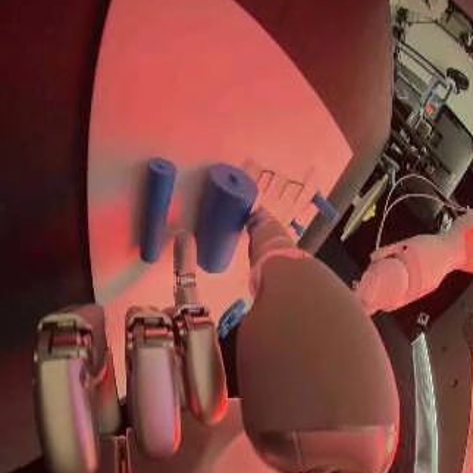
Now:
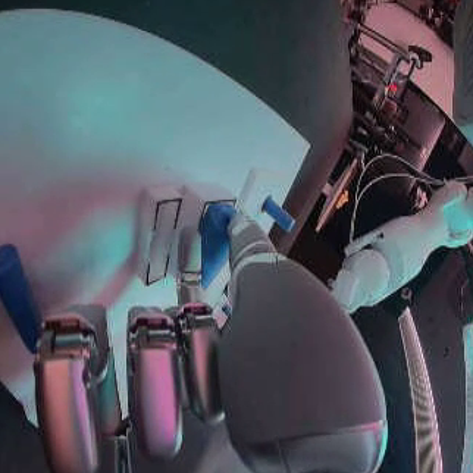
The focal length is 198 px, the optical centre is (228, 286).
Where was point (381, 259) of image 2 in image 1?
[403, 268]
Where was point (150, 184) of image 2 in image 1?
[254, 149]
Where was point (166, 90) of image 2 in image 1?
[281, 84]
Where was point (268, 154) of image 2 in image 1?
[324, 152]
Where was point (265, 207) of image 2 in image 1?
[315, 197]
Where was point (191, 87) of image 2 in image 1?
[293, 87]
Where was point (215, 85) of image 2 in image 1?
[306, 90]
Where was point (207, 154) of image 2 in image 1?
[290, 140]
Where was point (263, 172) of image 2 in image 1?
[319, 166]
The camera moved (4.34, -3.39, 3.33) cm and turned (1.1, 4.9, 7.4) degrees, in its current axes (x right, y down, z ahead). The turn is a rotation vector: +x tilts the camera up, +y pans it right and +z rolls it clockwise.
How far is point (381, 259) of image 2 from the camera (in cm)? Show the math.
Same point in image 1: (403, 268)
Lens distortion: too large to triangulate
Depth by eye ≈ 30.6 cm
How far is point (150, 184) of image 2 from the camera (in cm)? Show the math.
Same point in image 1: (254, 149)
Lens distortion: too large to triangulate
Depth by eye ≈ 10.5 cm
